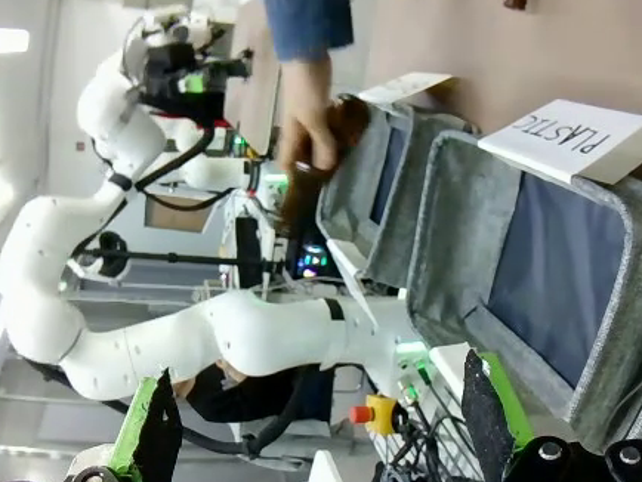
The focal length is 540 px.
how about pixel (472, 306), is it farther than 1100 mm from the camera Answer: no
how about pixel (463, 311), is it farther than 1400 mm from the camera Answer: no
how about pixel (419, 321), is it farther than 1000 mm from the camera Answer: no
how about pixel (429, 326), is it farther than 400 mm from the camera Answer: yes
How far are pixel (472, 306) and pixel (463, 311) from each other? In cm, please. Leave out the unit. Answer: 1.2
